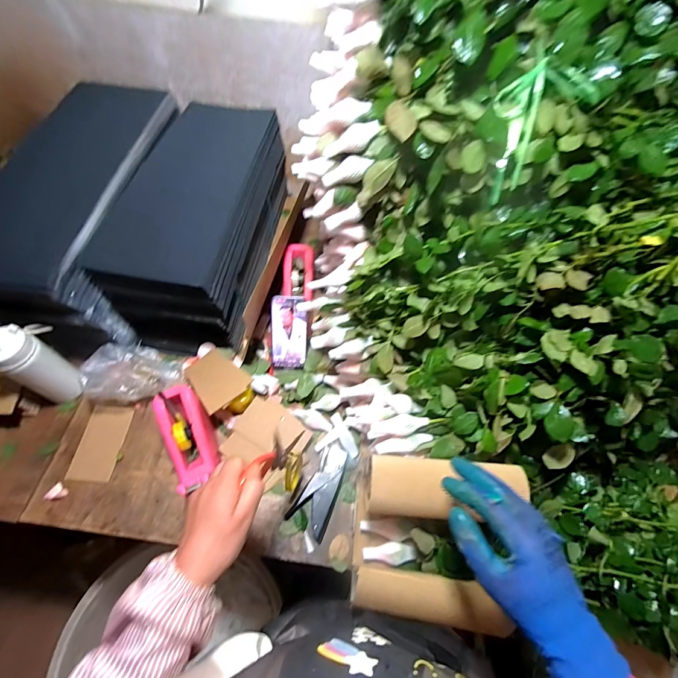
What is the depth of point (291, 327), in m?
0.753
